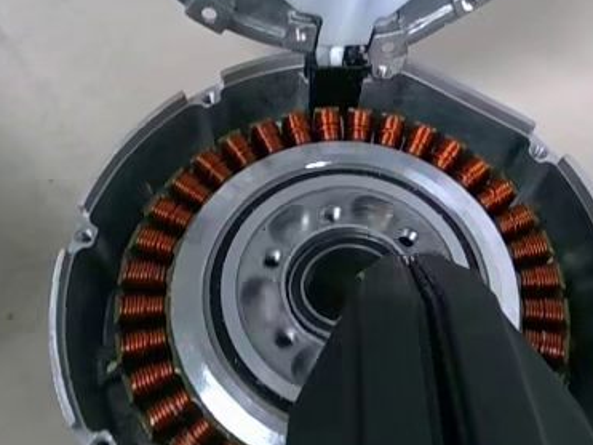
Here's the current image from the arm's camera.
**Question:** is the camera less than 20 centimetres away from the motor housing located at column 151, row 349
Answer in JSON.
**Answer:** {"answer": true}

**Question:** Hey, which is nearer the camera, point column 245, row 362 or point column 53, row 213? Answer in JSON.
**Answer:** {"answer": "point column 245, row 362"}

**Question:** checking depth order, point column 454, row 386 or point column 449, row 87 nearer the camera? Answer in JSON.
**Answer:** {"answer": "point column 454, row 386"}

